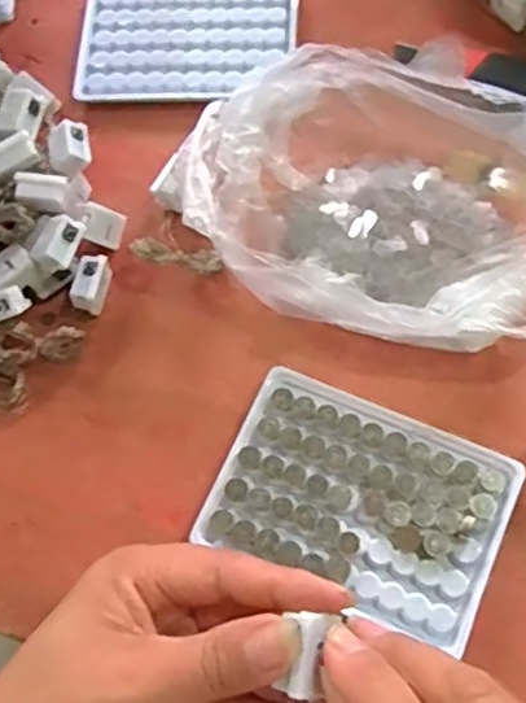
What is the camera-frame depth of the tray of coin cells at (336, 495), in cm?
36.6
